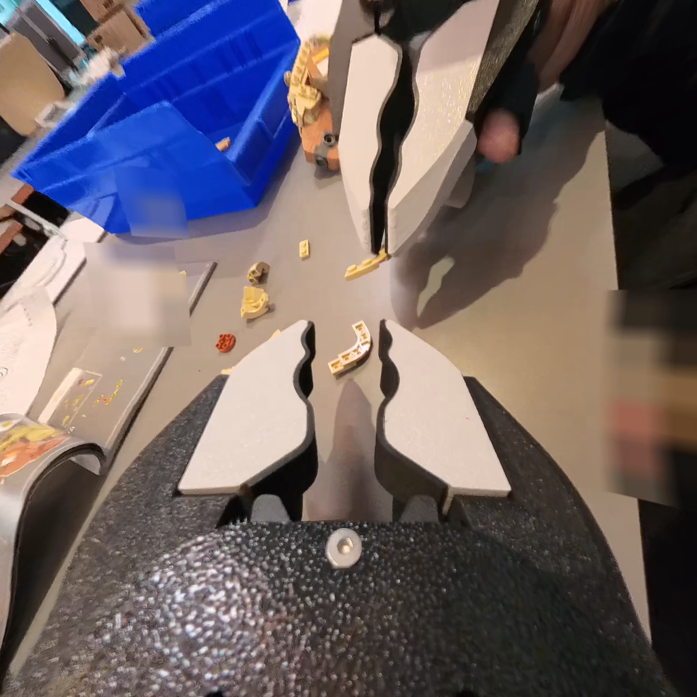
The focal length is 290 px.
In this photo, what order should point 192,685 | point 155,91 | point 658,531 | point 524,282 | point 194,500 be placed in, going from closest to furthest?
point 192,685 → point 194,500 → point 658,531 → point 524,282 → point 155,91

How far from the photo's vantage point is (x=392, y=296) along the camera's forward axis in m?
0.193

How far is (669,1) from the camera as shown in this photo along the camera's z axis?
147 millimetres

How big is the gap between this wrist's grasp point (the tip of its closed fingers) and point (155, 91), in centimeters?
51.3

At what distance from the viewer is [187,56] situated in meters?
0.363

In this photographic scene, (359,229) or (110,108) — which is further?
(110,108)

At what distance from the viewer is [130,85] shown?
1.344 feet

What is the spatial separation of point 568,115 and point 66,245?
64.5 cm

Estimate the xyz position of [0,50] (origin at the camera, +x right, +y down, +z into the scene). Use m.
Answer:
(-1.438, -1.230, 1.207)

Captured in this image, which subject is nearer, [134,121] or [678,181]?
[678,181]

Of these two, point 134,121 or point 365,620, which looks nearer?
point 365,620

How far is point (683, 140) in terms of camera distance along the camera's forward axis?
0.614ft

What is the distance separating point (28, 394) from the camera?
1.000 ft

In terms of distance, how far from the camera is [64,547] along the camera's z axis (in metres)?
0.201

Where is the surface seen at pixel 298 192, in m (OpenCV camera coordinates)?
(-0.050, -0.154, 0.289)

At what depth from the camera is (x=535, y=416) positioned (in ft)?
0.442

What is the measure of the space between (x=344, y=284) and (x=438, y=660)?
19.7 centimetres

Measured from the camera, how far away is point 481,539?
5.0 cm

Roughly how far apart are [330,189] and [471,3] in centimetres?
17.5

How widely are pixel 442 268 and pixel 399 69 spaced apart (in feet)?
0.330

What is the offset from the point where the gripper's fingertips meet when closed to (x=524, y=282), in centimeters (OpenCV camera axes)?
(10.0, -2.6, 2.1)

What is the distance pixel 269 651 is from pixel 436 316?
16.2 centimetres

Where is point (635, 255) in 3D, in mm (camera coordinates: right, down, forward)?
(175, -57, 178)

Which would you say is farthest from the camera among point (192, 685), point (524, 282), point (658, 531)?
point (524, 282)

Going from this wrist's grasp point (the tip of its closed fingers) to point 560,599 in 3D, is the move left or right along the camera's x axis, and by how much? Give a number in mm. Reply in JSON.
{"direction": "right", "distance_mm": 32}

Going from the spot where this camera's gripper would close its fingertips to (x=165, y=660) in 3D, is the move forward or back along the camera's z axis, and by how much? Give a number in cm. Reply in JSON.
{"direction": "back", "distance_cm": 10.5}

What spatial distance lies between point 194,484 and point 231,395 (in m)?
0.027
